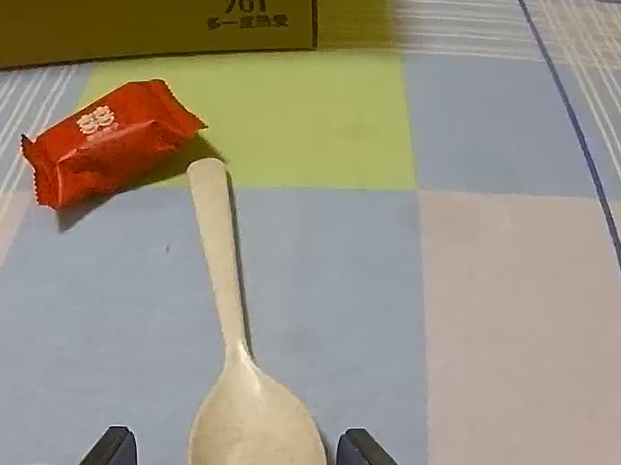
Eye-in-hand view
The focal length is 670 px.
### With a horizontal ruler's zero at the left edge of the photo, which has the smaller reading, the spoon at pixel 252,452 or the red packet at pixel 109,138?
(A) the spoon
(B) the red packet
B

### If I tell you to grab whichever is farther left in the image, which do you take, the spoon at pixel 252,452 or the red packet at pixel 109,138?
(A) the spoon
(B) the red packet
B

